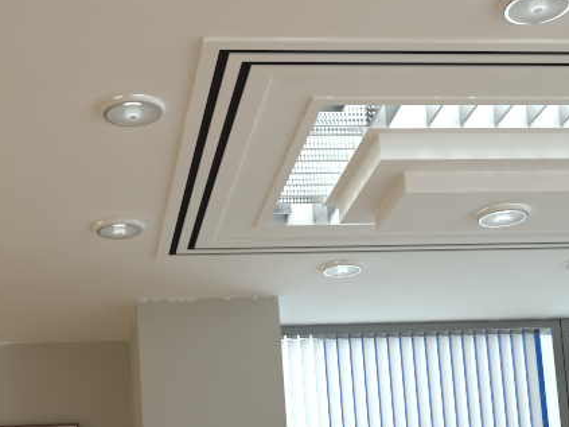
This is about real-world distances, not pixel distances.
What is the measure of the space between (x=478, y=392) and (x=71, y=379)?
2574 mm

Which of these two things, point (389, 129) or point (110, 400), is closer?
point (389, 129)

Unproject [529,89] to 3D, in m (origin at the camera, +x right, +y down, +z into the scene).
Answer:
(0.86, -0.42, 4.39)

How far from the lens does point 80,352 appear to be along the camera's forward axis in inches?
289

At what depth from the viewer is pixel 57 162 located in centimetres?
466

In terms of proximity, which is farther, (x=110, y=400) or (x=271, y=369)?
(x=110, y=400)

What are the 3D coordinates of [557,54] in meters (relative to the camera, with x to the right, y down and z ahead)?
(0.89, -0.50, 4.13)

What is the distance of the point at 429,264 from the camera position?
20.8 feet

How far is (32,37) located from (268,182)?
1.52 meters

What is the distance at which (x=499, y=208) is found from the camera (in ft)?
16.2

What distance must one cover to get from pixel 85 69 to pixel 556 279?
12.0ft

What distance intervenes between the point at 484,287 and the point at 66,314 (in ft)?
7.81

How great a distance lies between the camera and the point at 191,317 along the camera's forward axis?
6.57 meters

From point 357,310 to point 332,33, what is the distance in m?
3.43

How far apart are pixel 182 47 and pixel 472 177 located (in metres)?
1.45

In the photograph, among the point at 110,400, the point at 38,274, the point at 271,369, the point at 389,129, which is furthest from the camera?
the point at 110,400

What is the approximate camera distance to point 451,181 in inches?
188

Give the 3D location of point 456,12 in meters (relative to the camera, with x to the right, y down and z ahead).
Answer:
(0.52, -0.59, 3.83)

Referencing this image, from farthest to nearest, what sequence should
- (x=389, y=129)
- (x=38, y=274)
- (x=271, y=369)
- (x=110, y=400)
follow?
(x=110, y=400), (x=271, y=369), (x=38, y=274), (x=389, y=129)

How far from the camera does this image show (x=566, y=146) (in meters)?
4.78

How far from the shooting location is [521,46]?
4042 millimetres

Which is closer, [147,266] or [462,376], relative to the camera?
[147,266]

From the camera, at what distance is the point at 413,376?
749cm
